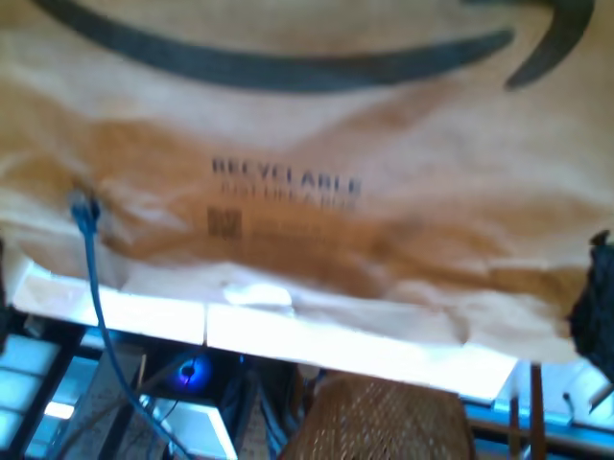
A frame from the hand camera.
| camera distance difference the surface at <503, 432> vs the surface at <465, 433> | 3 feet |
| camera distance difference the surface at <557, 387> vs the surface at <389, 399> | 2 feet |
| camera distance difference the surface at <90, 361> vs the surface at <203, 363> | 3 feet |
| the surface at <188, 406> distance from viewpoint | 6 feet |
